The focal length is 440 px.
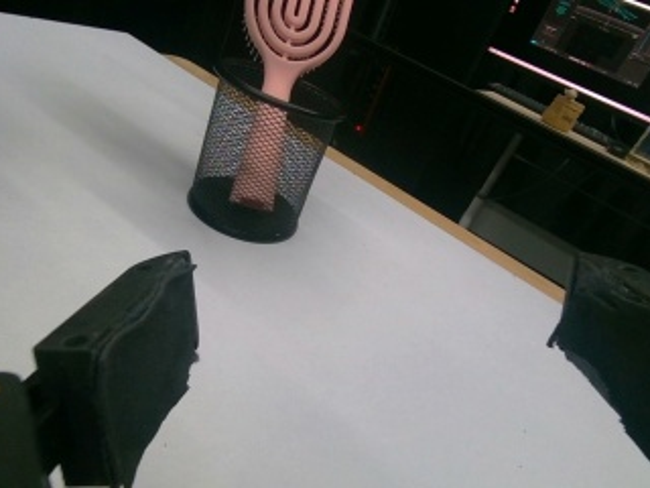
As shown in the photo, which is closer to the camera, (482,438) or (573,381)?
(482,438)

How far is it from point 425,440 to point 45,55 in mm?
491

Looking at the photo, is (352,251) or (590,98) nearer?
(352,251)

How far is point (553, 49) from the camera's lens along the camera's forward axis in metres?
1.427

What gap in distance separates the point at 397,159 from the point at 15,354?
184.7cm

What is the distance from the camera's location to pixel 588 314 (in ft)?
0.265

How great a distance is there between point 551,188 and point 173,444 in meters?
1.777

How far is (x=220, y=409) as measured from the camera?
0.190 metres

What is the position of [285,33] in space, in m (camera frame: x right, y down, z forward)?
(-0.027, -0.147, 0.309)

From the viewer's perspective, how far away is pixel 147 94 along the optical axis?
0.465m

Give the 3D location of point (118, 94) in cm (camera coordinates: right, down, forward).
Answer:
(-20.2, -14.6, 43.8)

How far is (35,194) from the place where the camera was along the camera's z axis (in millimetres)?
264

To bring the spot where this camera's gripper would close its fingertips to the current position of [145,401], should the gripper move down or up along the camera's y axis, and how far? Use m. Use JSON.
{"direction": "down", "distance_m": 0.018}

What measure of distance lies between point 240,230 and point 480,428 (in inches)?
7.49

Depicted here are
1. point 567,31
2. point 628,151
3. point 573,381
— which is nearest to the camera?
point 573,381

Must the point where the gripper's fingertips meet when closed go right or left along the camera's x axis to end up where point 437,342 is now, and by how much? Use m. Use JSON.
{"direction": "right", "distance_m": 0.062}

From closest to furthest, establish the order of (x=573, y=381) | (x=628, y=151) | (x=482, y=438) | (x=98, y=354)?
1. (x=98, y=354)
2. (x=482, y=438)
3. (x=573, y=381)
4. (x=628, y=151)

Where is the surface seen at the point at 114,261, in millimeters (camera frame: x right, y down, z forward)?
(-113, 9, 242)

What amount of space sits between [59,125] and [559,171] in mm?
1695

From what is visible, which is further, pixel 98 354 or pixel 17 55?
pixel 17 55

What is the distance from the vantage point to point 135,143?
366 millimetres

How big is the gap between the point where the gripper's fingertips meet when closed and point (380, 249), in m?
0.262

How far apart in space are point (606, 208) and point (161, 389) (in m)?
1.867

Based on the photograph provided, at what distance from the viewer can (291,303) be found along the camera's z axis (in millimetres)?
268

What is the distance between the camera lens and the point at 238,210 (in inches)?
11.66

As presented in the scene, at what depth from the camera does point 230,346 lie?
221mm

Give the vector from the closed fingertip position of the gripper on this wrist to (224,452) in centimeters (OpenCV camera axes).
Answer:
(-5.2, 7.6, 6.3)
